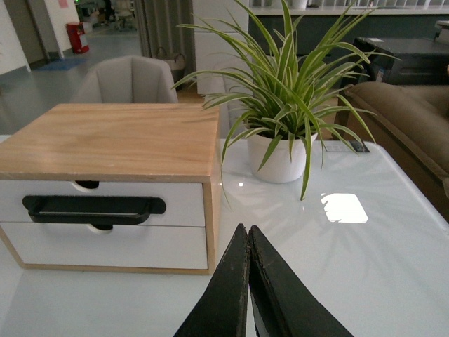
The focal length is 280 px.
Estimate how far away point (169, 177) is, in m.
0.369
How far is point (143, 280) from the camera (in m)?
0.466
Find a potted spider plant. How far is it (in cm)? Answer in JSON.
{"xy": [283, 97], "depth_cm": 59.9}
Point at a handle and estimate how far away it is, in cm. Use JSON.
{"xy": [103, 212], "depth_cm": 37.6}
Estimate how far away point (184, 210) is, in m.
0.400
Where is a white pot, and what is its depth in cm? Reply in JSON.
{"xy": [278, 170], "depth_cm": 67.3}
